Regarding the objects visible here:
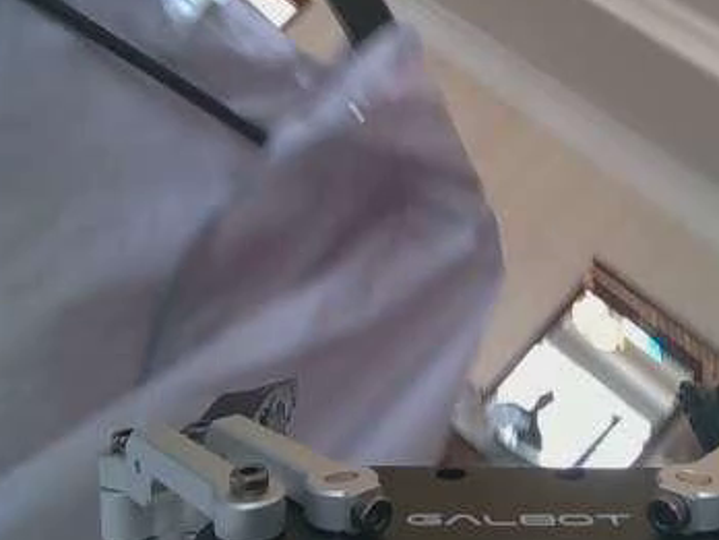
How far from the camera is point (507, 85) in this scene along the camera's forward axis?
3.933 m

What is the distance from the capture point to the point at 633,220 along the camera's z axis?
11.820 feet

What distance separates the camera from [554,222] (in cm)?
369.8

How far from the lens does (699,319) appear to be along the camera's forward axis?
11.080 ft

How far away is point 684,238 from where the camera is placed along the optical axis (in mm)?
3516
